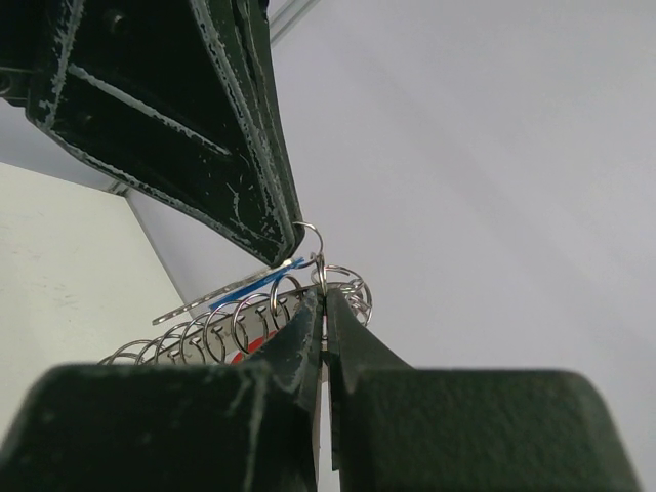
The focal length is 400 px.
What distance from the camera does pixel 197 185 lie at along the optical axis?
0.125 m

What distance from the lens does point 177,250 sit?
0.809 m

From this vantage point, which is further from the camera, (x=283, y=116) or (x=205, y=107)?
(x=283, y=116)

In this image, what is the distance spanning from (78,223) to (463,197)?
64.0cm

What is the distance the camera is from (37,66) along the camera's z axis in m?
0.110

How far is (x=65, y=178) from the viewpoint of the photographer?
30.68 inches

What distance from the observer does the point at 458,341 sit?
0.611 meters

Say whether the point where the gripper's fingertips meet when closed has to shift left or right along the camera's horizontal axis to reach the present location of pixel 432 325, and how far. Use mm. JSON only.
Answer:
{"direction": "right", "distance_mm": 162}

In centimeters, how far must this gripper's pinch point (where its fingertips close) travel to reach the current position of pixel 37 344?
47.7

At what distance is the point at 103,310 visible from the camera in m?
0.584

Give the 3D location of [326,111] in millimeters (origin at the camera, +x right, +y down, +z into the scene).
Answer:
(-6, -252, 728)

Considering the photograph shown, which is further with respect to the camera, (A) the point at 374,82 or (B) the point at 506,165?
(A) the point at 374,82

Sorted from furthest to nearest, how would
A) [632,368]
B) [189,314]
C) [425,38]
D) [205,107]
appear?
[189,314] → [425,38] → [632,368] → [205,107]

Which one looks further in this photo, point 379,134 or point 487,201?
point 379,134

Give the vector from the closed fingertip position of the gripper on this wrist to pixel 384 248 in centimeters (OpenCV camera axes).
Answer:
(9.3, -1.8, 51.6)

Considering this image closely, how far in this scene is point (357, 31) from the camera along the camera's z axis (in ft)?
2.375

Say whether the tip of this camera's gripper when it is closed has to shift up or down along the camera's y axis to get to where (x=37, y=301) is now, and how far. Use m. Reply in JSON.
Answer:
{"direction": "down", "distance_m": 0.050}

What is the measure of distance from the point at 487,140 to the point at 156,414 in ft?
2.228

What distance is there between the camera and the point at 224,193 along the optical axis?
12.4cm

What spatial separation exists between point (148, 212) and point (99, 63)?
80.2cm

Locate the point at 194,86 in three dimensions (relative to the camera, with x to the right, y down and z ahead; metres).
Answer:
(-0.038, -0.046, 0.112)

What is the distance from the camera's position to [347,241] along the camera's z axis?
2.259 feet

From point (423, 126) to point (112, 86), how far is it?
615 mm

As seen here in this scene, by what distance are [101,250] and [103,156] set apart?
2.084 ft

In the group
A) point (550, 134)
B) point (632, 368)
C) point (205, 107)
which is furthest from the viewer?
point (550, 134)

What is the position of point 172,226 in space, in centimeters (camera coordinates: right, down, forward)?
(-32.3, -4.7, 81.9)

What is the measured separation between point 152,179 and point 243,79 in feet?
0.141
